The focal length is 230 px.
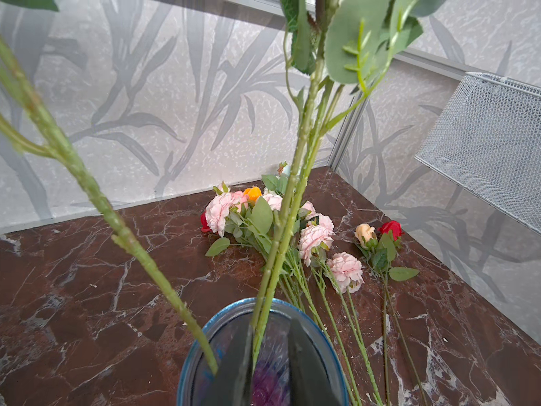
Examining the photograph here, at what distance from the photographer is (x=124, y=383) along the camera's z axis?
28.8 centimetres

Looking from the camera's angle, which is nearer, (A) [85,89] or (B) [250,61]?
(A) [85,89]

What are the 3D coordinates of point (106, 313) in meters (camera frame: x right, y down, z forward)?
(-0.245, 0.154, 0.340)

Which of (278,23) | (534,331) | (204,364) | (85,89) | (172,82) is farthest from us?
(534,331)

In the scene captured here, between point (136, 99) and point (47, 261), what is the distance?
0.977 feet

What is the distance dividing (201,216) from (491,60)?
2.287 ft

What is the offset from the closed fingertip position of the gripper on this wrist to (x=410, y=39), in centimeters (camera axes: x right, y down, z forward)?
(6.6, -12.2, 1.1)

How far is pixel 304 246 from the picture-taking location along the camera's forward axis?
1.398 ft

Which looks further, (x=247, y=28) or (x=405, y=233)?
(x=405, y=233)

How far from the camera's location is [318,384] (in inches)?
2.41

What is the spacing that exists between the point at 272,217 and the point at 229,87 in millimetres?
283

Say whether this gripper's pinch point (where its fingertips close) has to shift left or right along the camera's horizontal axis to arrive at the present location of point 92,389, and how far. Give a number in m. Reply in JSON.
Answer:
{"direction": "left", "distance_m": 0.218}

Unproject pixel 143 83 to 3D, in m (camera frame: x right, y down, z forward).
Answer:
(-0.229, -0.202, 0.410)

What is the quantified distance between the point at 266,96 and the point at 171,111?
22.9cm

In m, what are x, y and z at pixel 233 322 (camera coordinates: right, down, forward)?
(-0.027, 0.079, 0.162)

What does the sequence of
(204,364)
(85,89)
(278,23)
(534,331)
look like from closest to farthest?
(204,364) → (85,89) → (278,23) → (534,331)

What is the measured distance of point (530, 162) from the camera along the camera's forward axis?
458mm

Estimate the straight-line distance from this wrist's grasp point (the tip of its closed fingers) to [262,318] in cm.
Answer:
6.6

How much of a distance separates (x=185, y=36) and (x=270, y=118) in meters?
0.27

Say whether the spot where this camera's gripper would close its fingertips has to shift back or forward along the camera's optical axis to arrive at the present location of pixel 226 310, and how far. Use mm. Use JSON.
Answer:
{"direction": "forward", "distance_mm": 65}

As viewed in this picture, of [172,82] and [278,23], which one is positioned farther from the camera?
[278,23]

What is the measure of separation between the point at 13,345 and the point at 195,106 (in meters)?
0.44

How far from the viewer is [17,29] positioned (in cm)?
29.9

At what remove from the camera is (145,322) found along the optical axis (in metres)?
0.34

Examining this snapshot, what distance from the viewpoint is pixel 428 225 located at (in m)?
0.65

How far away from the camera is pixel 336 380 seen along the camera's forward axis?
5.78 inches

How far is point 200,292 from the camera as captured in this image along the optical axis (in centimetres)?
39.4
